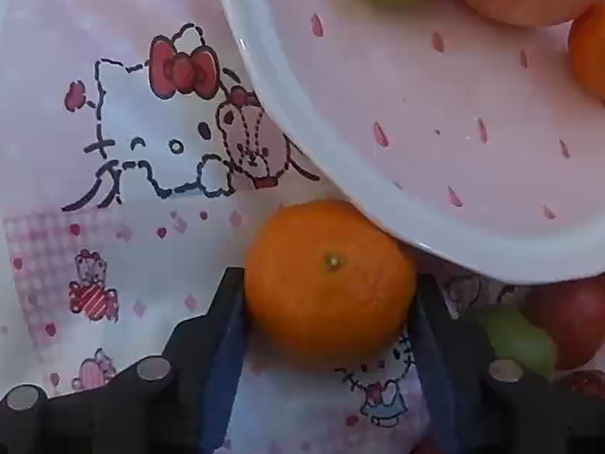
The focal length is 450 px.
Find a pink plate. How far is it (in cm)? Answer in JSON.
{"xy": [473, 139], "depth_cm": 15.4}
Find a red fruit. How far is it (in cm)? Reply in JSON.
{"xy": [572, 319], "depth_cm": 12.1}
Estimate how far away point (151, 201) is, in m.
0.116
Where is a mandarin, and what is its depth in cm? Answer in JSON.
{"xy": [329, 279], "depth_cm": 9.9}
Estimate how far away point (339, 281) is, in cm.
9.9
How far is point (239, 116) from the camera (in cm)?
13.0
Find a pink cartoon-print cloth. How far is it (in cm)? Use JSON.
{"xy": [31, 139], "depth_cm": 10.6}
